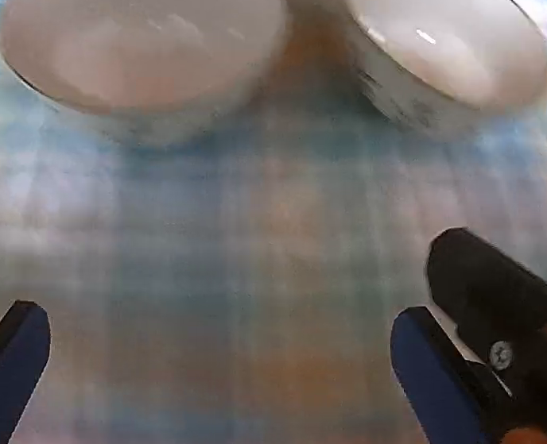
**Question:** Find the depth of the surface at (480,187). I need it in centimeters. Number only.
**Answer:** 26.4

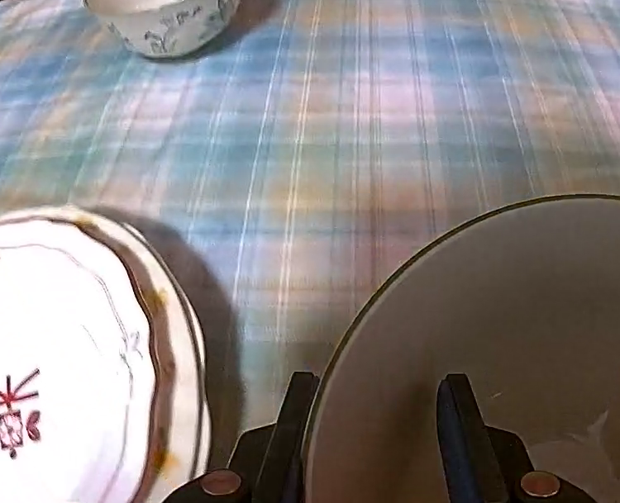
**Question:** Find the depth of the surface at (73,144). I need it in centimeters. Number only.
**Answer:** 31.7

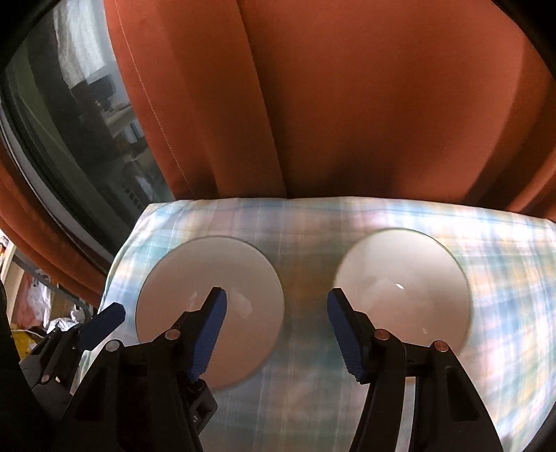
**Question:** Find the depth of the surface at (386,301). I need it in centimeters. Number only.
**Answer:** 17.3

